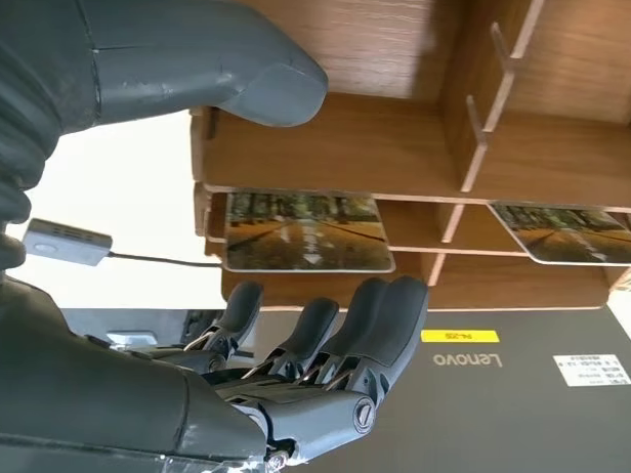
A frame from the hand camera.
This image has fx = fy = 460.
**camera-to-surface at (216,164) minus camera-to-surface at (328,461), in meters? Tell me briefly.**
Approximately -0.152 metres.

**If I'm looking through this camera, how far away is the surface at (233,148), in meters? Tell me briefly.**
Looks like 0.176 metres.

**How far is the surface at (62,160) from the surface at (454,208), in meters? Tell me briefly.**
Around 0.303 metres, point to point.

